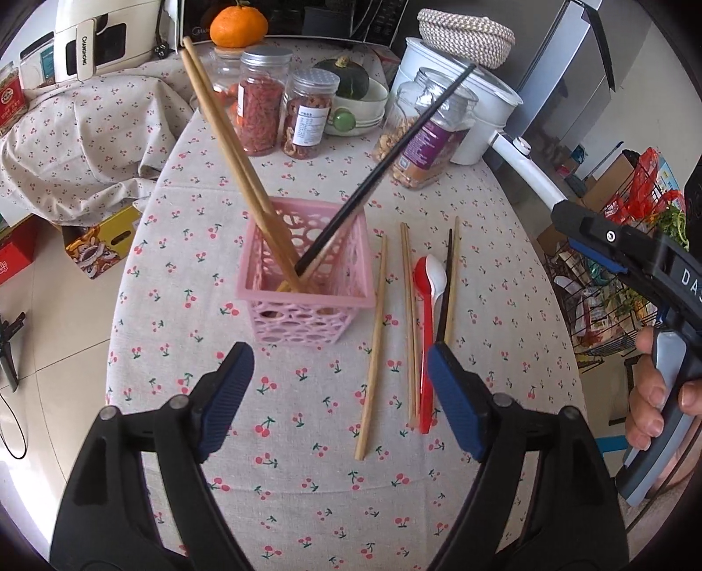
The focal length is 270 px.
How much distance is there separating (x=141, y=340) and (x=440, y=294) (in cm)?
30.1

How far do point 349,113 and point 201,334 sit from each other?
1.023ft

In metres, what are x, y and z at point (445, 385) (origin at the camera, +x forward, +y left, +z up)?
(0.091, -0.041, -0.042)

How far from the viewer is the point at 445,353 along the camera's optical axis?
3.99 inches

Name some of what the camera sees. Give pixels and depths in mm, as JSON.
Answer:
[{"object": "loose chopsticks", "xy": [373, 352], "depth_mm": 233}, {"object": "pink basket", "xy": [307, 303], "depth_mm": 141}]

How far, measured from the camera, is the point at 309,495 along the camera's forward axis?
161 millimetres

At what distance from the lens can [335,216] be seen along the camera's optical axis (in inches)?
6.81

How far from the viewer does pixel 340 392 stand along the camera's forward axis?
214mm

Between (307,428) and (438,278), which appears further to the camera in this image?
(438,278)

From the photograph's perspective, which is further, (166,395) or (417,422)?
(417,422)

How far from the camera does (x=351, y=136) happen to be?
15.80 inches

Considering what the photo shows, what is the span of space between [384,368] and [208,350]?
156 millimetres

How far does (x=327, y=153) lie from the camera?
363 mm

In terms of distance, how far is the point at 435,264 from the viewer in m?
0.288

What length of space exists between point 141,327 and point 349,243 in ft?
0.652

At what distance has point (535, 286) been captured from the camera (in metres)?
0.343

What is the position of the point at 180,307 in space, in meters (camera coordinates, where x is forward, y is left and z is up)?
(0.214, 0.144, -0.029)

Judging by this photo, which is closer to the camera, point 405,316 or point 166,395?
point 166,395
